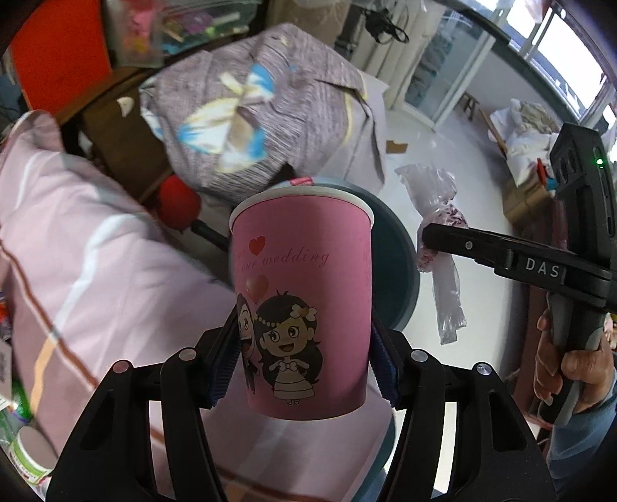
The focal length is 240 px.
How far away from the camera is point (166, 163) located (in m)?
0.57

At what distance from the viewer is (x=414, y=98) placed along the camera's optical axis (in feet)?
4.12

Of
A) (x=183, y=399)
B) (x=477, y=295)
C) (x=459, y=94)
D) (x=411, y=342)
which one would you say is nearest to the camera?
(x=183, y=399)

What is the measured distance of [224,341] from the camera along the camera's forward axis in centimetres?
8.4

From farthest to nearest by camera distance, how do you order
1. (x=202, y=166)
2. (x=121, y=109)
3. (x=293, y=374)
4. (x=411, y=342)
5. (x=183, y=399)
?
(x=411, y=342)
(x=121, y=109)
(x=202, y=166)
(x=293, y=374)
(x=183, y=399)

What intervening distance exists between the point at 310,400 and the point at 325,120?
350 millimetres

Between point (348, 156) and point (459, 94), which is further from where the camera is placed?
point (459, 94)

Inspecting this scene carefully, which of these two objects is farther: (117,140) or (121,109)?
(117,140)

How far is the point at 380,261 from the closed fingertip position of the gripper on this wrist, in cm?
25.2

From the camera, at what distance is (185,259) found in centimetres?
18.1

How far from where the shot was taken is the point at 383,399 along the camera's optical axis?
6.29 inches

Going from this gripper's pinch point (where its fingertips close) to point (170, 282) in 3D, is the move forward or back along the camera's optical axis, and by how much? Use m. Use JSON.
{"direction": "forward", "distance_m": 0.020}

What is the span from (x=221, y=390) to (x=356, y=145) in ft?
1.47

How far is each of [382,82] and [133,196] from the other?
2.361 ft

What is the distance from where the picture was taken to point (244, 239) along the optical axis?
0.292ft

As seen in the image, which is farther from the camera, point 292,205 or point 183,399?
point 292,205

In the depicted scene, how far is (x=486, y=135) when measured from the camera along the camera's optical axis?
1631 millimetres

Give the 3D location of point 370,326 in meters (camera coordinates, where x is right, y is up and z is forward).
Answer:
(0.030, -0.032, 0.095)

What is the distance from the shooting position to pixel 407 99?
4.219 feet

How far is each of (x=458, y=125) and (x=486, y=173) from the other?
1.855 ft

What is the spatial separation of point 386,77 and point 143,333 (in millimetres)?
1420

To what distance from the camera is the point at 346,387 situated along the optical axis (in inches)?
3.05

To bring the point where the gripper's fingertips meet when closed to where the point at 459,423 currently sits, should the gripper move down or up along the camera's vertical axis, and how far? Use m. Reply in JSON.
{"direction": "down", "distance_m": 0.022}

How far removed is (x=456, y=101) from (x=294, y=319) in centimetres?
165.4

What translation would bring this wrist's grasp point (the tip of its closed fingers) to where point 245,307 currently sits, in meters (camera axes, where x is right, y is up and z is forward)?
(-0.021, 0.013, -0.044)

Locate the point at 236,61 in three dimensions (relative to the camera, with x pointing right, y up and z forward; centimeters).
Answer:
(-10.7, 31.3, 28.9)

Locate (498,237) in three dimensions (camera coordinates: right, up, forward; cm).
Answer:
(11.0, 0.8, 9.9)
